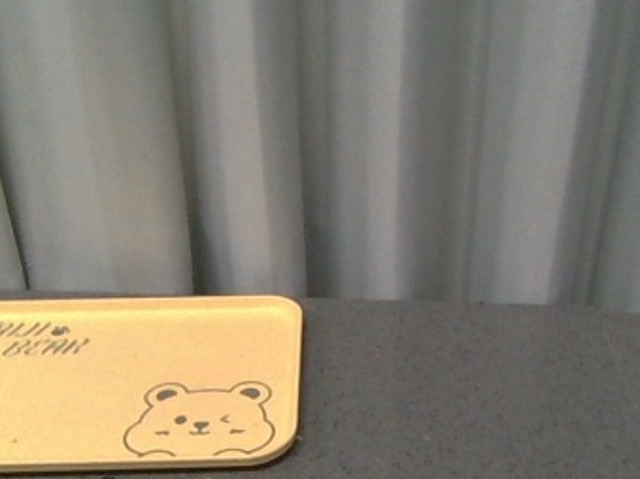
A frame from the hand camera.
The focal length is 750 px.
| closer one (the spot at pixel (491, 312), the spot at pixel (401, 417)) | the spot at pixel (401, 417) |
| closer one (the spot at pixel (361, 238), the spot at pixel (363, 440)) | the spot at pixel (363, 440) |
| estimated depth of the spot at pixel (588, 215) | 701 mm |
| the spot at pixel (65, 82) camera distance | 648 mm |
| camera depth of the spot at pixel (272, 251) | 709 mm |
